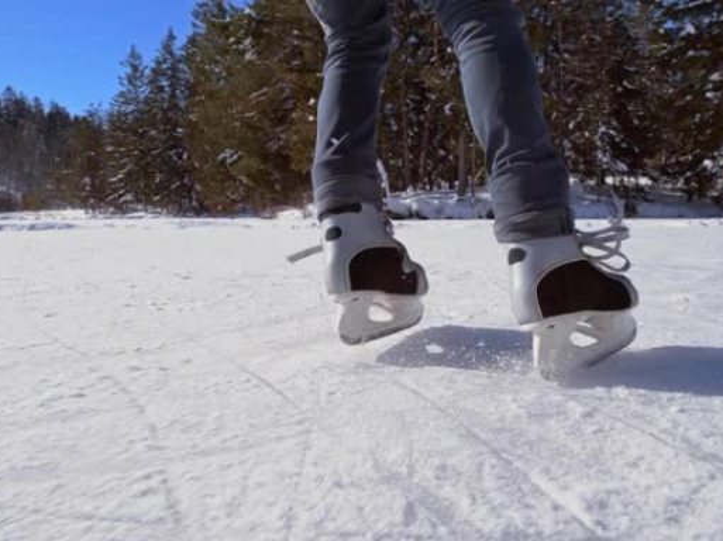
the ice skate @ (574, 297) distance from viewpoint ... 1.4m.
